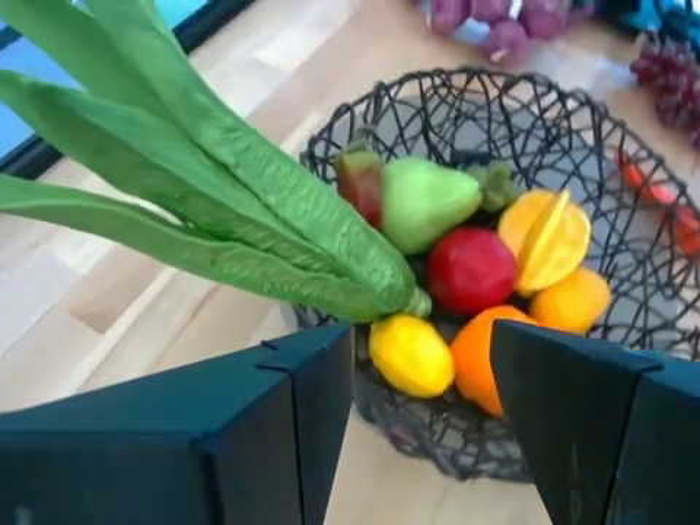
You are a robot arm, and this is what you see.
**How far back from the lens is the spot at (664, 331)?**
357 mm from the camera.

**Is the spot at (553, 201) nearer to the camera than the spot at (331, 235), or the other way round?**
The nearer one is the spot at (331, 235).

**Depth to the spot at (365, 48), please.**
Estimated at 535 mm.

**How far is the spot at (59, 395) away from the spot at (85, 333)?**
Around 47 mm.

